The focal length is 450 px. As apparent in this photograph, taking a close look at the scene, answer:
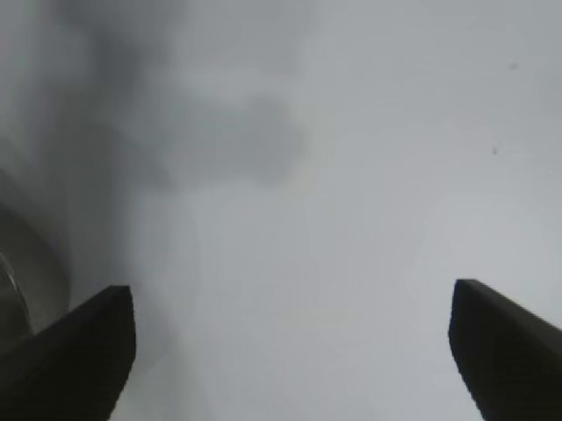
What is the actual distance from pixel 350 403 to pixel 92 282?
0.212 meters

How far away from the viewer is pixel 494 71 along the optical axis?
308 mm

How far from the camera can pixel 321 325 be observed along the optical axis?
13.00 inches

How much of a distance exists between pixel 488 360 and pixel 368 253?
22.1 cm

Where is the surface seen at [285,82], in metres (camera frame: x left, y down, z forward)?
(-0.001, -0.084, 0.322)

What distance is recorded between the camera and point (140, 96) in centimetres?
33.2

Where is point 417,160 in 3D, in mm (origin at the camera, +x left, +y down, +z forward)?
(-94, -28, 317)

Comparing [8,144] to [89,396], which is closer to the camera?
[89,396]

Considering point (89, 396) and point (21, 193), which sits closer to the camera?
point (89, 396)

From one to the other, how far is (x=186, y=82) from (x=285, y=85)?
72mm

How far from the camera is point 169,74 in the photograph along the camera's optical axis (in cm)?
32.9

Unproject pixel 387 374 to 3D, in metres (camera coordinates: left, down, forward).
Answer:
(-0.075, 0.126, 0.328)

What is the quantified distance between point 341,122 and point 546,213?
0.153 m

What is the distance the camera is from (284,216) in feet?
1.076

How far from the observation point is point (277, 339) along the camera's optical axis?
0.334 metres

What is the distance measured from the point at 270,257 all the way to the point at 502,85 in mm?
200

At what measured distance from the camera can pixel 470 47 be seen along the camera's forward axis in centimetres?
30.8

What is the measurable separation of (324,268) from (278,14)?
18.4 centimetres

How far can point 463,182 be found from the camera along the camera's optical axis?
0.315 m

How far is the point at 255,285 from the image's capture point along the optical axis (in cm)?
33.3
